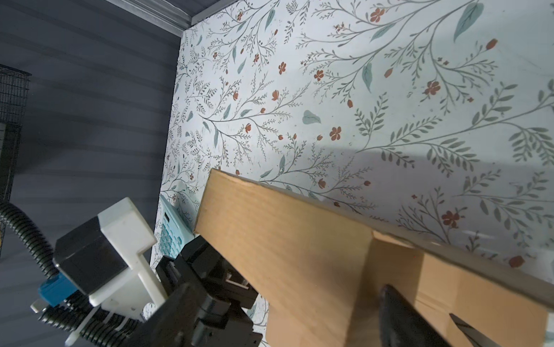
Quick sanity check: point <398, 65> more than 100 mm out from the camera? True or false?

True.

Check whether point <278, 84> lies at a greater depth than point <193, 2>. True or false?

False.

what depth is point <202, 340> at

165 mm.

Camera distance of point <181, 167>?

571 mm.

Depth estimate for point <532, 4>, please.

170 mm.

Is point <147, 316> in excess of 90 mm from the lens? True or false?

True.

